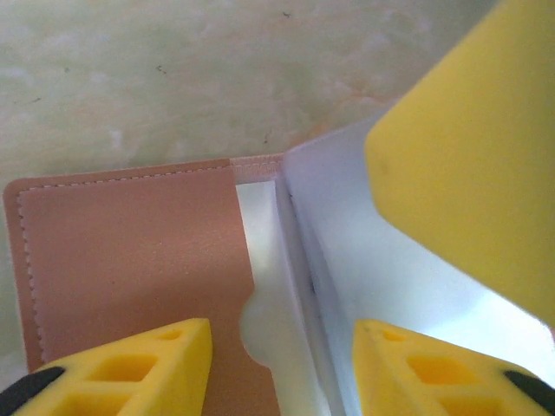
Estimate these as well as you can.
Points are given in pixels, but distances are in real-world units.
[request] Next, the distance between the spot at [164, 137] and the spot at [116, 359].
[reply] 6.8 centimetres
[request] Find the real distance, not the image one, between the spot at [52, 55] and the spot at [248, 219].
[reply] 8.2 centimetres
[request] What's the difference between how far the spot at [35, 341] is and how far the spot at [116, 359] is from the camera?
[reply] 2.0 centimetres
